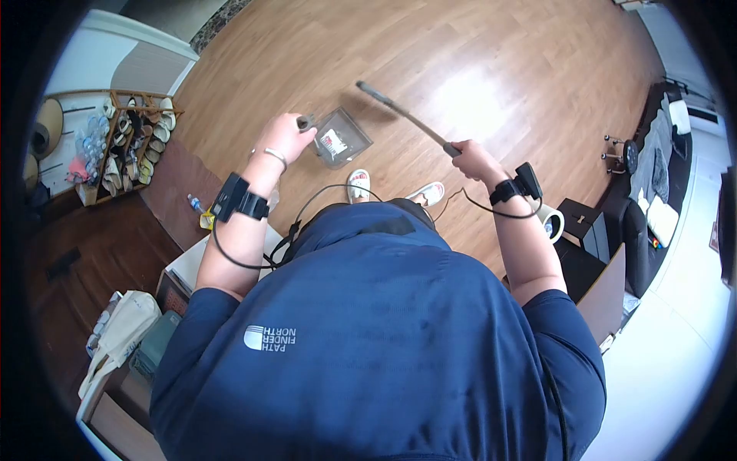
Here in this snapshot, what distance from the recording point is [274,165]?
0.337 metres

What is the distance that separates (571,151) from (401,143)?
1.466 m

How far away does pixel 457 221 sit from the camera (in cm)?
147.1

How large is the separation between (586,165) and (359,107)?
200.9cm

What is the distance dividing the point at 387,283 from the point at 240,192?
0.783 feet

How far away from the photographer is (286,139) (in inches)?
13.55

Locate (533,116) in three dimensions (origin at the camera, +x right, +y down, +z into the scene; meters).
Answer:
(1.110, -0.787, 1.284)

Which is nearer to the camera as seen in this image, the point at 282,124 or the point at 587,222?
the point at 282,124

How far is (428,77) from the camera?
1.188m

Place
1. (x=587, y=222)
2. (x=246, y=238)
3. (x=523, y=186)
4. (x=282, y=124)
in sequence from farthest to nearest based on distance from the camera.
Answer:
(x=587, y=222), (x=523, y=186), (x=282, y=124), (x=246, y=238)

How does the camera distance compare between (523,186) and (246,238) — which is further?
(523,186)

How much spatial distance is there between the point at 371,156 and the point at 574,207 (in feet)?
5.454

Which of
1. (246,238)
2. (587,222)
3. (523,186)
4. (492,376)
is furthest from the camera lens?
(587,222)

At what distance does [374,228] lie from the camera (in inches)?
13.49

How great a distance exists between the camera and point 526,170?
1.202 ft

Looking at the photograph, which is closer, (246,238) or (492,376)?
(492,376)

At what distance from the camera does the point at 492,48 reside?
111.6 cm

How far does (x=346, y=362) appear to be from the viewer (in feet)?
0.501

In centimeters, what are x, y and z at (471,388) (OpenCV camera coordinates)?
(7.2, 12.5, 14.1)

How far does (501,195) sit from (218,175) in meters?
1.547

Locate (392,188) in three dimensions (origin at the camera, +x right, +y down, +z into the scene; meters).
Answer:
(0.077, -0.226, 1.375)

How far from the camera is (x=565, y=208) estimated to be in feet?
4.720

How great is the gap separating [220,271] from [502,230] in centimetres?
47.4
